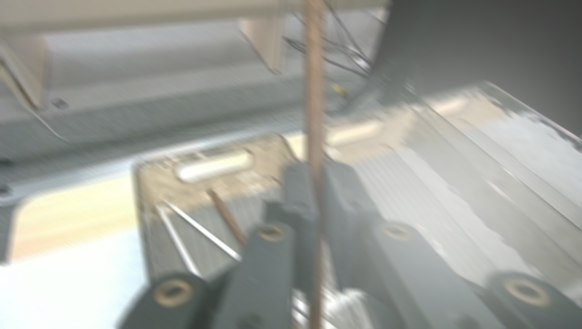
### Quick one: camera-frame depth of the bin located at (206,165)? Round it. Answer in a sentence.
In camera coordinates, the bin located at (206,165) has a depth of 0.32m.

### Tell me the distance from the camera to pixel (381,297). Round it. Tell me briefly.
The camera sees pixel (381,297) at a depth of 0.07m.

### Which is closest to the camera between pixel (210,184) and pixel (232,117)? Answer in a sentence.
Pixel (210,184) and pixel (232,117) differ in depth, and the closer of them is pixel (210,184).

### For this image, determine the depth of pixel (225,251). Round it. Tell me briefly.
Along the camera's viewing axis, pixel (225,251) is 0.31m out.

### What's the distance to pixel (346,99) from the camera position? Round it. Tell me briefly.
The photo places pixel (346,99) at a depth of 1.64m.

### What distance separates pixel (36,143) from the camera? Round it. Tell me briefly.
The distance from the camera to pixel (36,143) is 1.23m.

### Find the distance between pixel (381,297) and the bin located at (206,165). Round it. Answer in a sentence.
The estimated distance from the bin located at (206,165) to pixel (381,297) is 0.28m.

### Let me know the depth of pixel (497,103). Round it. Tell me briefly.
In camera coordinates, pixel (497,103) has a depth of 0.46m.

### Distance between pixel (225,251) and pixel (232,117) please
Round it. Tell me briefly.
Between pixel (225,251) and pixel (232,117), the distance is 1.21m.

